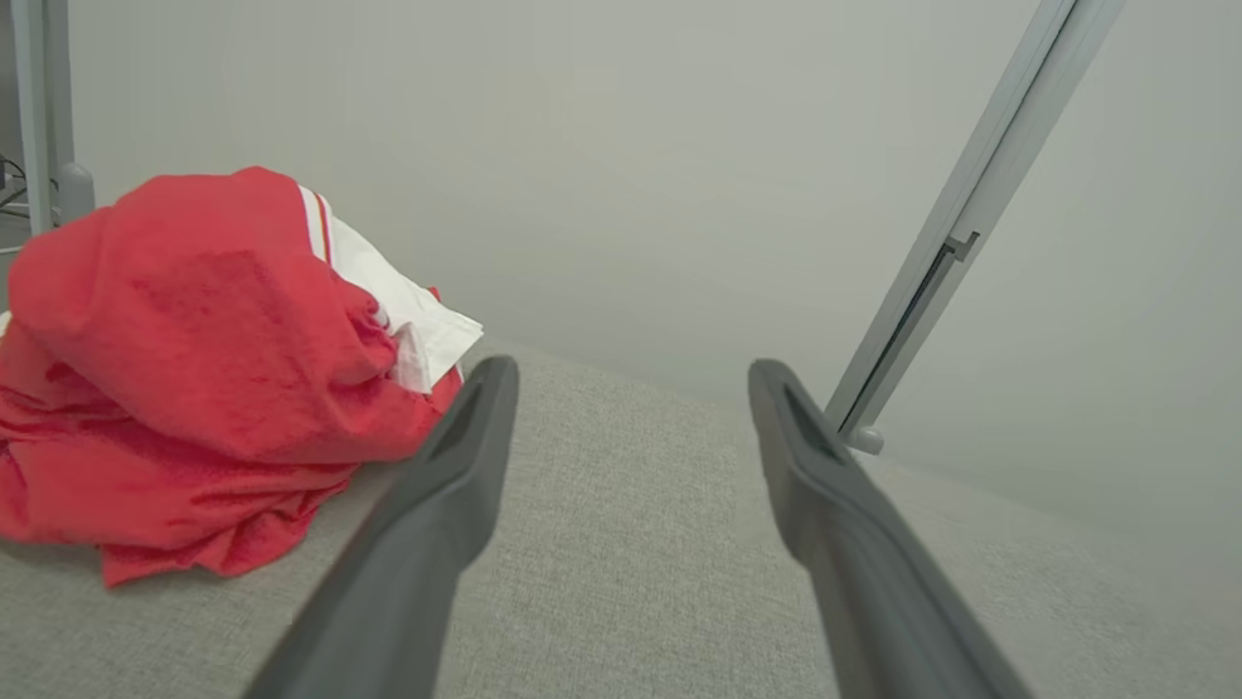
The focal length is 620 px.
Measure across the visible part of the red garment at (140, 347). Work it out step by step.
True span ≈ 14.0 cm
Endpoints: (52, 233), (293, 546)
Span in the image = √((293 - 52)² + (546 - 233)²) = 395 px
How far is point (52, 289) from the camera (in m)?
0.19
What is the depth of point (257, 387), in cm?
21.5
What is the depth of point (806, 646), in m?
0.27
